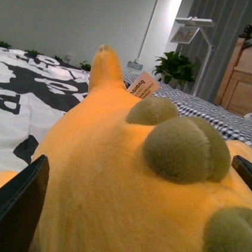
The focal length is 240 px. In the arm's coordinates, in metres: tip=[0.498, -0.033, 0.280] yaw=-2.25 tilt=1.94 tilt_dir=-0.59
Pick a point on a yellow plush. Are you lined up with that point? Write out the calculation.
Yellow plush: pixel (95, 145)
Where the gripper would land, going straight down: (138, 164)
Offset right in the picture ≈ -0.018 m
Offset up in the picture ≈ -0.003 m
Picture right, in the arm's axes = (cos(yaw), sin(yaw)) = (cos(-2.25), sin(-2.25)) = (-0.628, -0.778)
Picture up, in the arm's axes = (-sin(yaw), cos(yaw)) = (0.778, -0.628)
Move = offset right · picture right + offset up · picture up = -0.018 · (-0.628, -0.778) + (-0.003) · (0.778, -0.628) = (0.009, 0.016) m
Goal = tip + move = (0.498, -0.033) + (0.009, 0.016) = (0.507, -0.017) m
Distance to move = √(0.009² + 0.016²) = 0.018 m
Lined up (within 0.02 m)? 0.018 < 0.02, so yes
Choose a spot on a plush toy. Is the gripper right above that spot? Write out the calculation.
Plush toy: pixel (108, 168)
Where the gripper would land, going straight down: (138, 164)
Offset right in the picture ≈ -0.013 m
Offset up in the picture ≈ -0.018 m
Picture right, in the arm's axes = (cos(yaw), sin(yaw)) = (cos(-2.25), sin(-2.25)) = (-0.628, -0.778)
Picture up, in the arm's axes = (-sin(yaw), cos(yaw)) = (0.778, -0.628)
Move = offset right · picture right + offset up · picture up = -0.013 · (-0.628, -0.778) + (-0.018) · (0.778, -0.628) = (-0.006, 0.021) m
Goal = tip + move = (0.498, -0.033) + (-0.006, 0.021) = (0.492, -0.012) m
Distance to move = √((-0.006)² + 0.021²) = 0.022 m
Lined up (within 0.02 m)? 0.022 ≥ 0.02, so no
